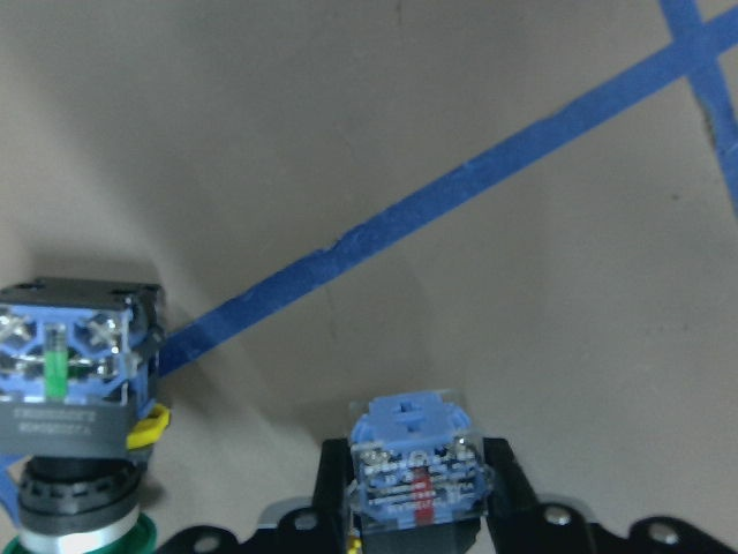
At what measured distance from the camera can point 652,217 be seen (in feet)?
0.544

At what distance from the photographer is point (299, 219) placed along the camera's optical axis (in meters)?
0.154

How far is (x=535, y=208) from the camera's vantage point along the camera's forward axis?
161mm

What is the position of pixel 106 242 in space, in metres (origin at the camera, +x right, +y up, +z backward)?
(-0.074, 0.010, -0.150)

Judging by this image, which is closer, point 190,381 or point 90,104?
point 90,104

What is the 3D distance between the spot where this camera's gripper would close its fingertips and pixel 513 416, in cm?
4.0

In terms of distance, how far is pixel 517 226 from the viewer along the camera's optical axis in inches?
6.35

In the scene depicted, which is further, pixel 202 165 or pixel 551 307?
pixel 551 307

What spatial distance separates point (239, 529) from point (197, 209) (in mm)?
105

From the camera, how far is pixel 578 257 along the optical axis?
6.54 inches

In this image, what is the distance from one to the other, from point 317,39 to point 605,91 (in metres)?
0.084

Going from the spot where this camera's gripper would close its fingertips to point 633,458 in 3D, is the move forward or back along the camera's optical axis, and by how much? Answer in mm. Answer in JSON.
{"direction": "forward", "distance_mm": 26}

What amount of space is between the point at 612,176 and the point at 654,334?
0.180 ft

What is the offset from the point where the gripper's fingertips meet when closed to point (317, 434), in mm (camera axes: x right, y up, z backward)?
(-30, 8, -10)

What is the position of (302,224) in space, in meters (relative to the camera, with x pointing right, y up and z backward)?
(-0.020, 0.016, -0.154)

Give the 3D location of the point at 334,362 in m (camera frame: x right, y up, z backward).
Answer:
(-0.011, -0.026, -0.165)

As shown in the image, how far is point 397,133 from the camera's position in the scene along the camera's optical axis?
15.1cm

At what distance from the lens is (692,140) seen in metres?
0.161

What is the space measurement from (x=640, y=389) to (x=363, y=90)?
13.2 centimetres

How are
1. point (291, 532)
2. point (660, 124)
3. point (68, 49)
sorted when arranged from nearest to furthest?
point (291, 532), point (68, 49), point (660, 124)

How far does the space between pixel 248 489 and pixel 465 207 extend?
11.3cm

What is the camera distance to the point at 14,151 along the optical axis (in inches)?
5.55

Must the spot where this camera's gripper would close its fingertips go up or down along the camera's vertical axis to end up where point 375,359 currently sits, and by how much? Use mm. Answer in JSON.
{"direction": "up", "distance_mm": 32}

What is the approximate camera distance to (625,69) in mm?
154

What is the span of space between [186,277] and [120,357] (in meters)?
0.032

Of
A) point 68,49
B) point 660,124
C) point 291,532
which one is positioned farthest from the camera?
point 660,124

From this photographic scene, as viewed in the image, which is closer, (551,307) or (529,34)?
(529,34)
